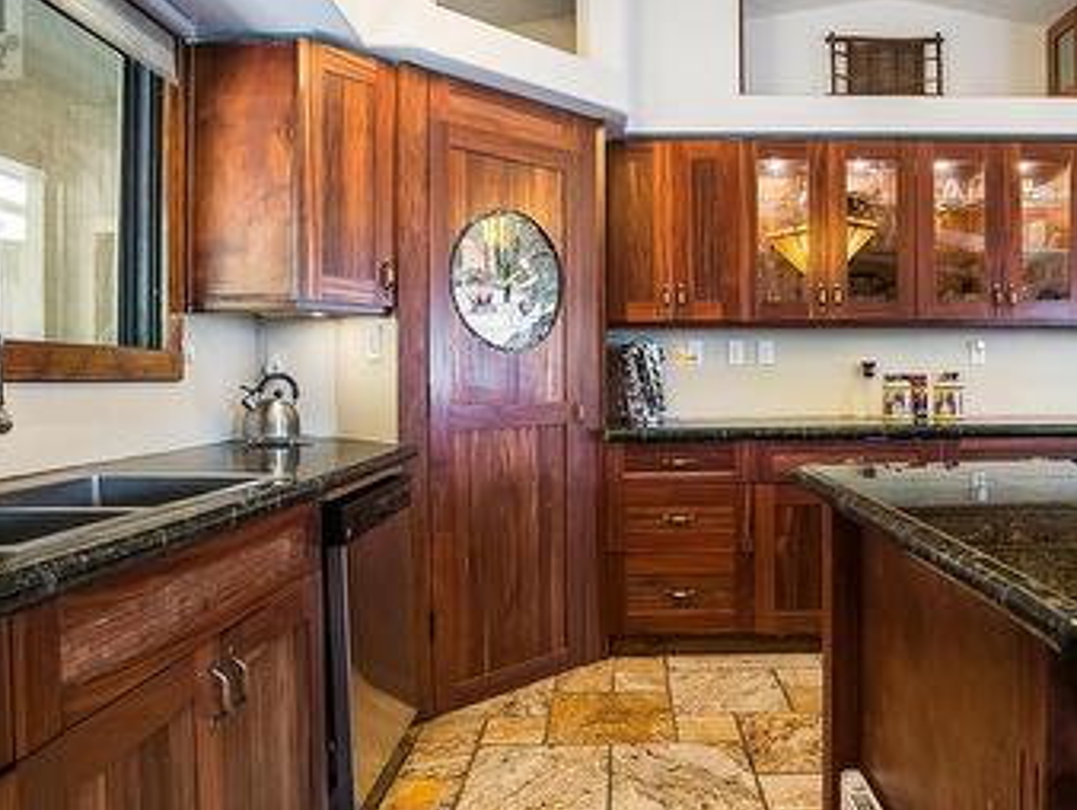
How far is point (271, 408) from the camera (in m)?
2.73
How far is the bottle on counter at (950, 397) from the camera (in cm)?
409.4
